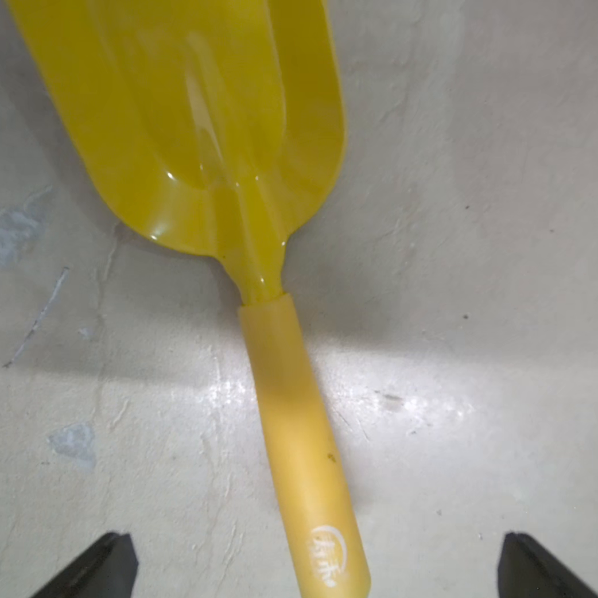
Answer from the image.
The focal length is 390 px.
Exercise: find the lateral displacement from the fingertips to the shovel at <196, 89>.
1.2 in to the left, more or less.
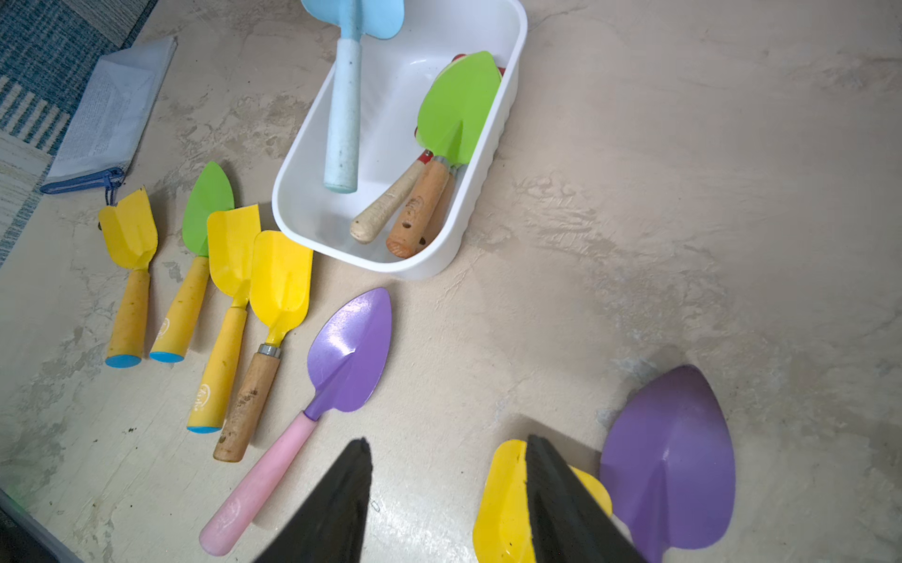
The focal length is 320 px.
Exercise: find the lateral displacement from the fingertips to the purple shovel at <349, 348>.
3.4 in to the left, more or less.
